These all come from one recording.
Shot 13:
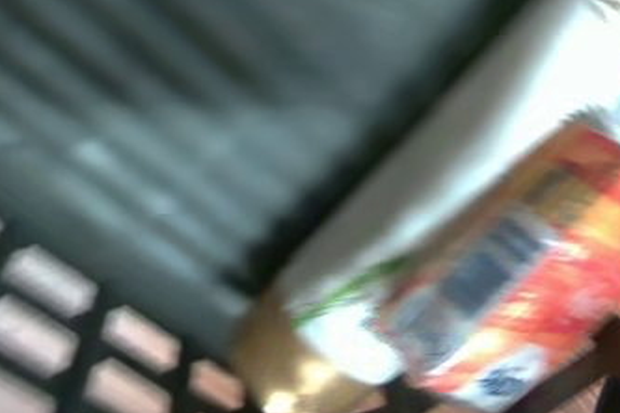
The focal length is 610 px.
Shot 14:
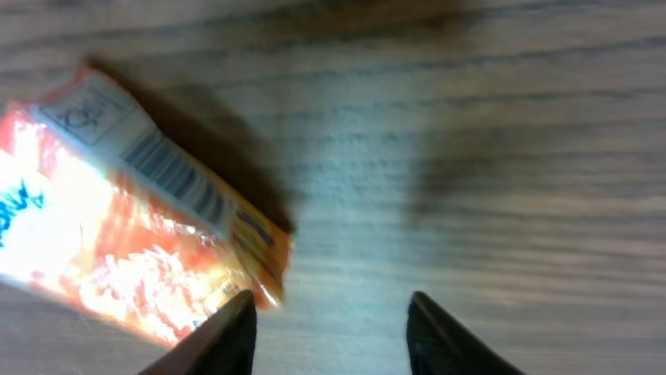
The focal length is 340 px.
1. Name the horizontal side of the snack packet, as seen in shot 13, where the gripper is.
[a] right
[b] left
b
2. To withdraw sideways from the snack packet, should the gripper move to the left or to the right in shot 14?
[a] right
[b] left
a
